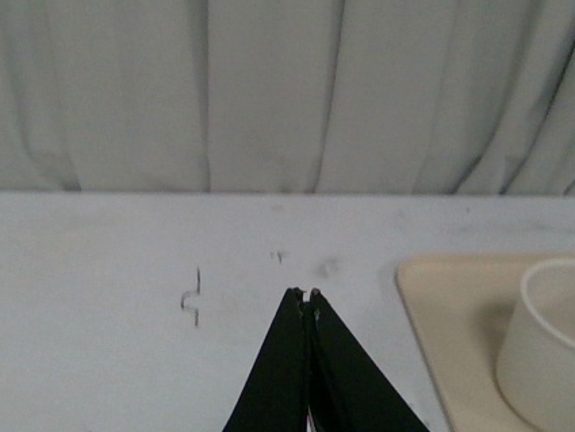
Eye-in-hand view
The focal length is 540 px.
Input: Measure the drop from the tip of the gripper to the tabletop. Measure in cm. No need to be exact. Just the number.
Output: 25
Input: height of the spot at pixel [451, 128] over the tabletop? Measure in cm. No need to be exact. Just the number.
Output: 9
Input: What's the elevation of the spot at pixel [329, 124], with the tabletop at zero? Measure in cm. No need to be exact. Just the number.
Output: 10
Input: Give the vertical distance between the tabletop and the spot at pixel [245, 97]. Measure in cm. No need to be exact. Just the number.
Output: 13
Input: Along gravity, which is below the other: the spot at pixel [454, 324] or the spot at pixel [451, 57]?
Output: spot at pixel [454, 324]
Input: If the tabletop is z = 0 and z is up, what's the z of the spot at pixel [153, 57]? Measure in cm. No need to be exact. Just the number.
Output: 17
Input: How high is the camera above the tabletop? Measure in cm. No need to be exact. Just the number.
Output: 32
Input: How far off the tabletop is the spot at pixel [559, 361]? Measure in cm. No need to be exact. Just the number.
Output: 7
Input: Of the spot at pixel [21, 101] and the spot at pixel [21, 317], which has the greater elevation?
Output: spot at pixel [21, 101]
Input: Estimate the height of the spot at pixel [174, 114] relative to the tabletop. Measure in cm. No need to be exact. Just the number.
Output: 11
